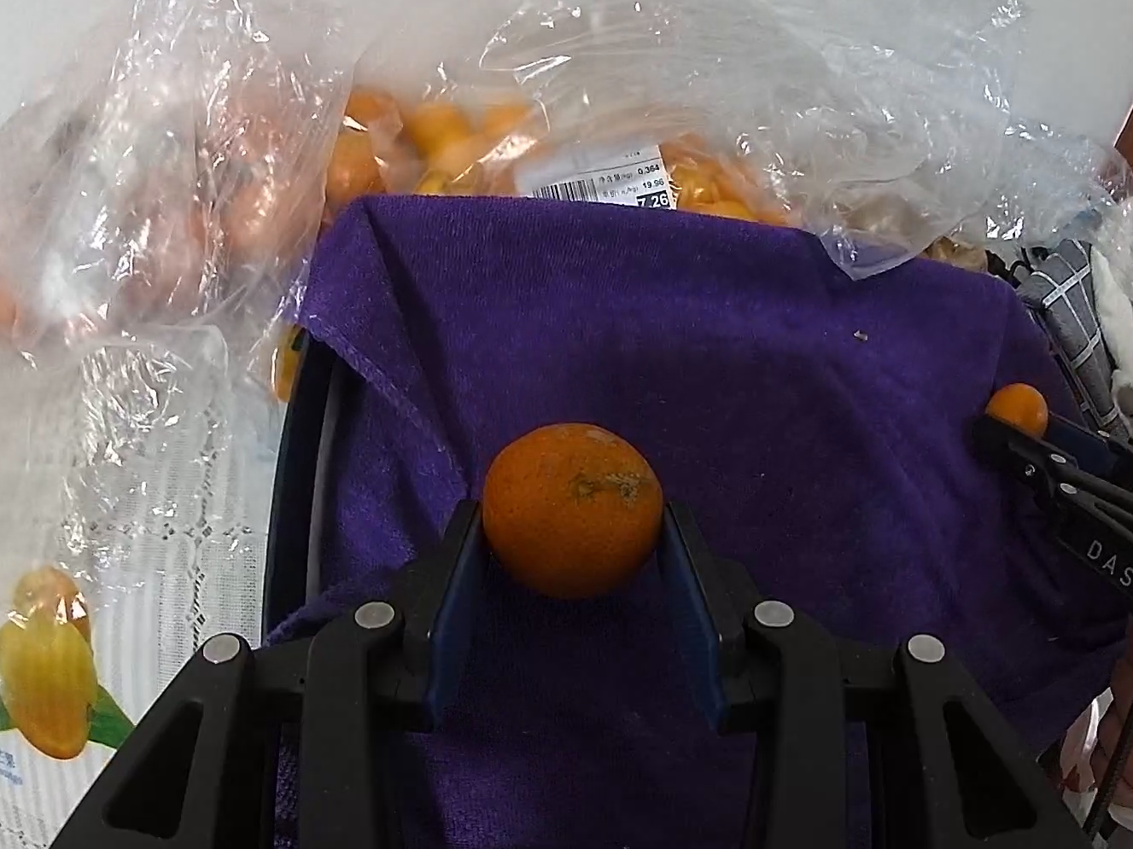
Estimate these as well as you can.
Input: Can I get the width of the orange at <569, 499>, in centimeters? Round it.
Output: 4 cm
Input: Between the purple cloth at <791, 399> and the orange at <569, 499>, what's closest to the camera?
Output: That's the orange.
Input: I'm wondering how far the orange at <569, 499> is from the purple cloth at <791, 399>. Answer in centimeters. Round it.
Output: Around 11 cm, point to point.
